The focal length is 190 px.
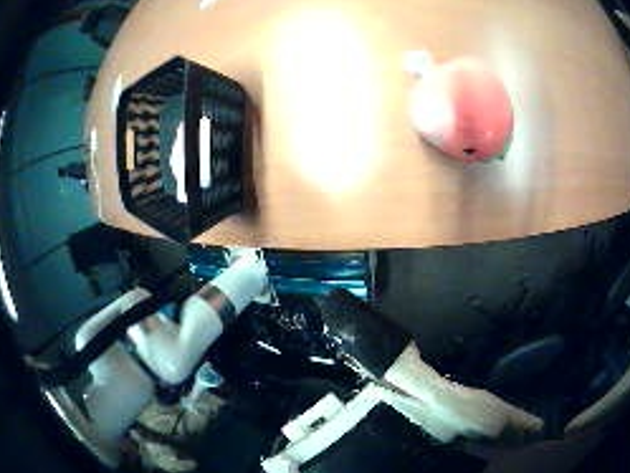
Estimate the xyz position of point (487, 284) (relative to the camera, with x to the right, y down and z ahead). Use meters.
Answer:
(1.112, 0.368, 0.941)

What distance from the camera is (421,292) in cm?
113.0

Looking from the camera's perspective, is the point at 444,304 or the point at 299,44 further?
the point at 444,304

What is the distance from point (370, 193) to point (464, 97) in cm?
18.7

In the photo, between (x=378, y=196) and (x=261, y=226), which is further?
(x=261, y=226)

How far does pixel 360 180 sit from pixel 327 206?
0.231 ft

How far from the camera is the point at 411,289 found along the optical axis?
3.770ft

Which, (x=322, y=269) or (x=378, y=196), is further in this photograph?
(x=322, y=269)

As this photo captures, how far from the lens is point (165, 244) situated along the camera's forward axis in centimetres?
230.4

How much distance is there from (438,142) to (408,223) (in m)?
0.14

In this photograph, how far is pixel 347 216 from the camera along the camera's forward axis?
0.31m

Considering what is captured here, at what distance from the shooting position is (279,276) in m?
0.48

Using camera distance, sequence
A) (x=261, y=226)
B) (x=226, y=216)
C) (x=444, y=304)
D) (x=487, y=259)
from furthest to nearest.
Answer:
(x=444, y=304) → (x=487, y=259) → (x=261, y=226) → (x=226, y=216)

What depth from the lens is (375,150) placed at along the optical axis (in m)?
0.25

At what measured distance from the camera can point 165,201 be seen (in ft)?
1.43

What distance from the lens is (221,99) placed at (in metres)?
0.23

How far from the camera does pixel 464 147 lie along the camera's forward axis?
5.42 inches

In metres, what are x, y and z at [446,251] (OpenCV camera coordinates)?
(0.770, 0.114, 0.967)

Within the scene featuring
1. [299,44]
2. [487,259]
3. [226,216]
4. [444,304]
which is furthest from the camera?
[444,304]

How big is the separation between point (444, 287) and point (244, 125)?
1344 millimetres

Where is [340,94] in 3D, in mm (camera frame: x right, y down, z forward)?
(33, -208, 229)

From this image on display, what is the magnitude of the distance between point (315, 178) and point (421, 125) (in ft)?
0.60

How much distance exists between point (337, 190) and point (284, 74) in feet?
0.71
